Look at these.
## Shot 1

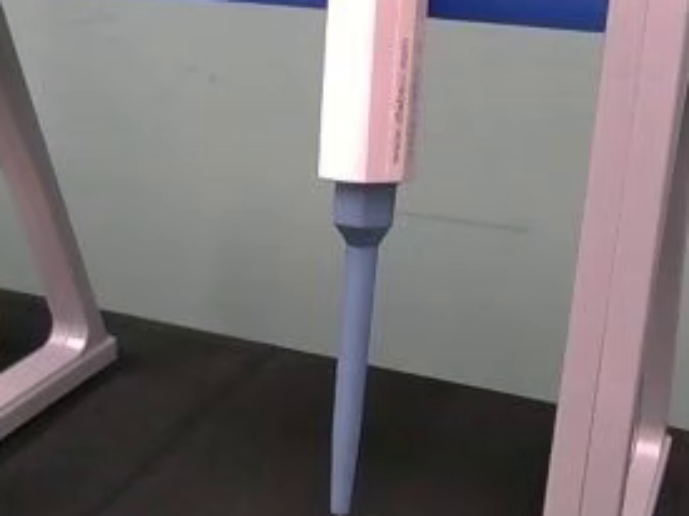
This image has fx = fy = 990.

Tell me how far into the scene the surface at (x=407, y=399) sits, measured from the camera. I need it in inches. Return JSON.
{"value_in": 18.4}

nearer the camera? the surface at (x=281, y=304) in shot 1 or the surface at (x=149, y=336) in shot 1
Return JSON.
{"value": "surface at (x=149, y=336) in shot 1"}

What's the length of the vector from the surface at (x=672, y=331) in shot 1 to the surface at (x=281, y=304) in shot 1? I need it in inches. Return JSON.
{"value_in": 20.3}

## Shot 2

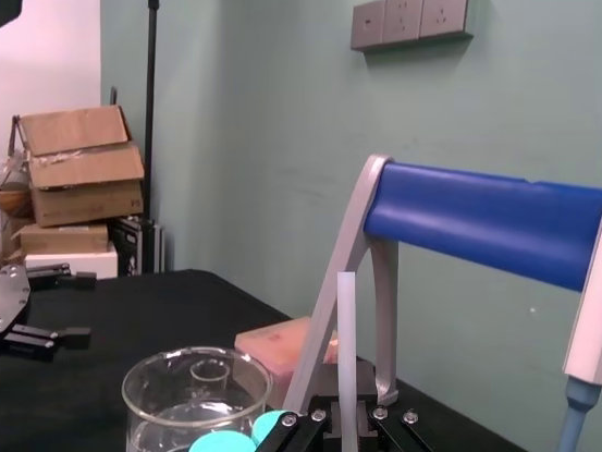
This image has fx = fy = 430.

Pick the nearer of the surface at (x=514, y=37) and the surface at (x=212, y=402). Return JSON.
{"value": "surface at (x=212, y=402)"}

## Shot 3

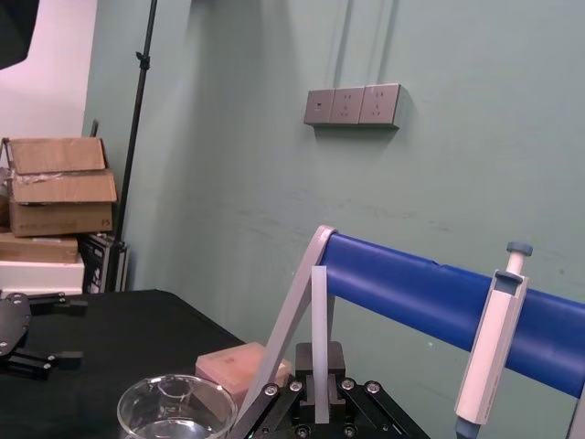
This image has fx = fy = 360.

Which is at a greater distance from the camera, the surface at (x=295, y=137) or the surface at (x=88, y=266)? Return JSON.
{"value": "surface at (x=88, y=266)"}

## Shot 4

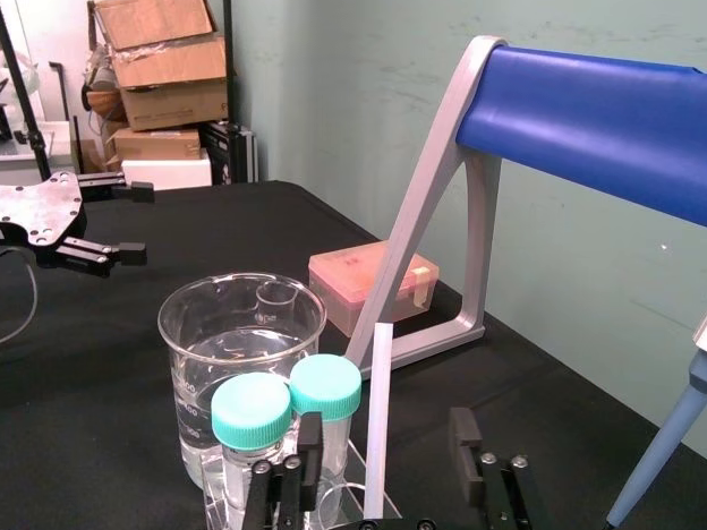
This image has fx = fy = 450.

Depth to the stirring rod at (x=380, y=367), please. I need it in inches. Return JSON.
{"value_in": 6.8}

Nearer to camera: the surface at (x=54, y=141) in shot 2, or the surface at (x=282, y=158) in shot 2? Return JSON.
{"value": "surface at (x=282, y=158) in shot 2"}

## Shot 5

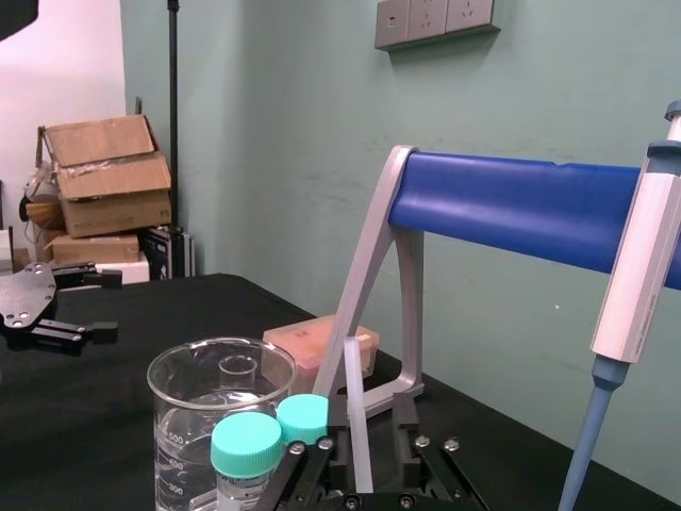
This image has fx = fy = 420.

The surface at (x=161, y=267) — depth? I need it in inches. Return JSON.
{"value_in": 68.8}

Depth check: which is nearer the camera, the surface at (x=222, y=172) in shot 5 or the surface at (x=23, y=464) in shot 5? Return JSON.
{"value": "surface at (x=23, y=464) in shot 5"}

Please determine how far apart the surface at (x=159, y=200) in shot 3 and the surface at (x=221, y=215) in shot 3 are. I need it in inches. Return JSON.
{"value_in": 18.7}

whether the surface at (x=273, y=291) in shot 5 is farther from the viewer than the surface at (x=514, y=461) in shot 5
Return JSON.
{"value": true}

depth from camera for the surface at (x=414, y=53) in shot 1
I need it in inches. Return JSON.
{"value_in": 10.3}

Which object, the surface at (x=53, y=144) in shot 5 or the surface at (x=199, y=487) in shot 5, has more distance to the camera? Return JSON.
{"value": "surface at (x=53, y=144) in shot 5"}

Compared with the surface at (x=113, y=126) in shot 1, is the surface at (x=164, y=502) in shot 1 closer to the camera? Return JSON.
{"value": true}

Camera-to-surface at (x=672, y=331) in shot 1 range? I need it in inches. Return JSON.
{"value_in": 14.6}

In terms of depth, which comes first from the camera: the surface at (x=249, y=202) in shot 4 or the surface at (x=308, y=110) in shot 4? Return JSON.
{"value": "surface at (x=249, y=202) in shot 4"}

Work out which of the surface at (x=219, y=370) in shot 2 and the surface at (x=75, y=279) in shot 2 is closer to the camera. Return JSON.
{"value": "surface at (x=219, y=370) in shot 2"}

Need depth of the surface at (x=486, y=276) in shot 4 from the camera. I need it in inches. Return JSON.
{"value_in": 16.7}

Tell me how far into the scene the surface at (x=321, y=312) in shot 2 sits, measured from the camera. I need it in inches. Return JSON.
{"value_in": 15.3}

